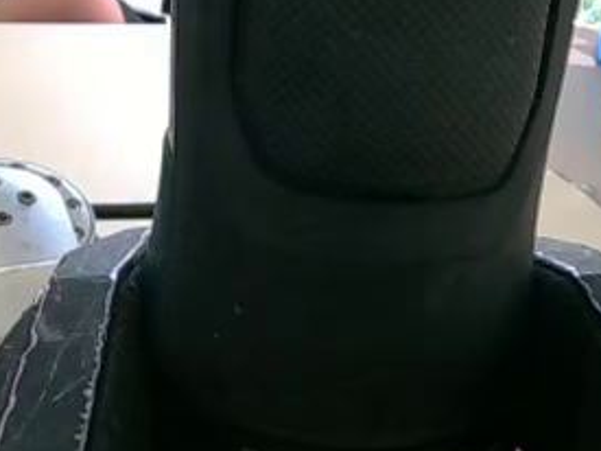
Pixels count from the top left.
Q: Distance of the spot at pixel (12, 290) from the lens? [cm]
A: ~19.6 centimetres
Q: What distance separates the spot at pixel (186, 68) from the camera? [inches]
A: ~2.6 inches
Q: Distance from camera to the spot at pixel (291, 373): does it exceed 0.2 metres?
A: nope
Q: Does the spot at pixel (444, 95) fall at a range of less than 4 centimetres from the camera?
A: nope
